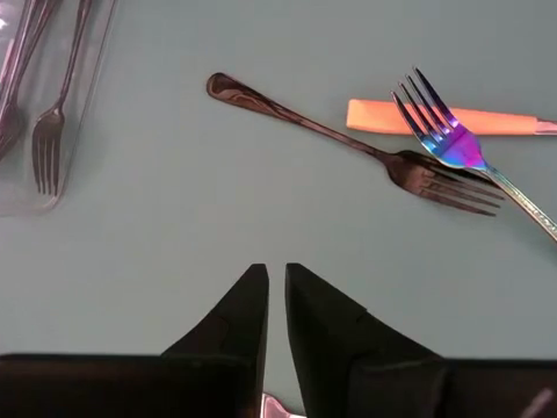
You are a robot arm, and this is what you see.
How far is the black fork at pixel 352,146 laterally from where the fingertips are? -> 6.6 cm right.
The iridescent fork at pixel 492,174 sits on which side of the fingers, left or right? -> Right.
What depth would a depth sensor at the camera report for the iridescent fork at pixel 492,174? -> 22.3 cm.
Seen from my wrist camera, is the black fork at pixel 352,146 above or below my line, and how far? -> 1.0 cm up.
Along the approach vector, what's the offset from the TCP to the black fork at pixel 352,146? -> 15.9 cm.
